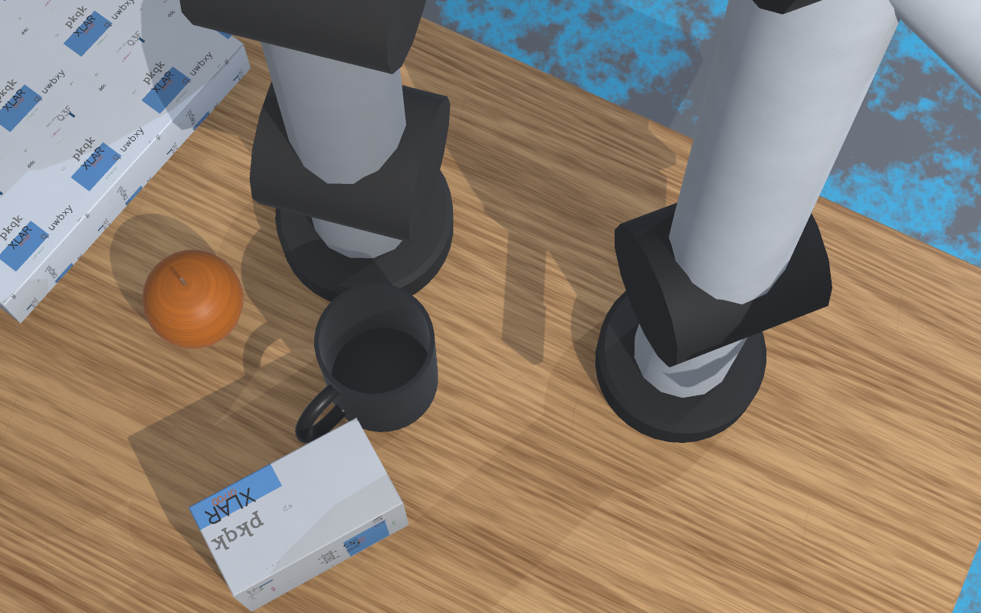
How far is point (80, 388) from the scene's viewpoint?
1.023 meters

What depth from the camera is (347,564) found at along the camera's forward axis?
38.85 inches

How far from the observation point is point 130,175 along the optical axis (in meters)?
1.042

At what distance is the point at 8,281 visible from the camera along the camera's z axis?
1005 millimetres

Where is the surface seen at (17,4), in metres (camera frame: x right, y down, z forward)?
(-0.341, -0.218, 1.072)

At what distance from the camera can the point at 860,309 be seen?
104.6 centimetres

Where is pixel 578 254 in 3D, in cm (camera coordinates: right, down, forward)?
(6.2, -3.7, 105.7)

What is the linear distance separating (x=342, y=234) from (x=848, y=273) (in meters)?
0.361

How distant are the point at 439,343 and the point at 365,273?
0.072 metres

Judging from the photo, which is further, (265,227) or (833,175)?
(833,175)

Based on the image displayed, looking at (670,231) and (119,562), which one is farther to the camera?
(119,562)

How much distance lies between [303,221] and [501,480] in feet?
0.736

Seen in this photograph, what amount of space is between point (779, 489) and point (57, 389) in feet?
1.636

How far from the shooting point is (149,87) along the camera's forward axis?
105.2 centimetres

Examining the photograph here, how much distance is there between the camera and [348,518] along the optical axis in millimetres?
918

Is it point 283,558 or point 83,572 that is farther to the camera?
point 83,572

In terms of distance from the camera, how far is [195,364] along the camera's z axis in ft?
3.378
